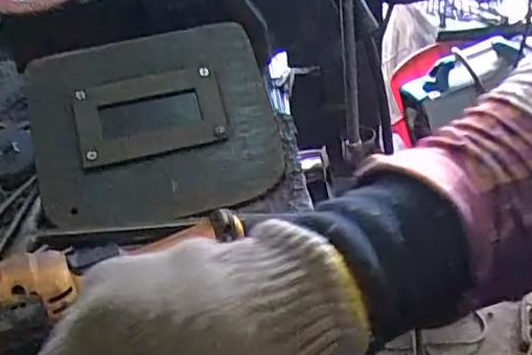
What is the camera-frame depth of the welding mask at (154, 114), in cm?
54.6
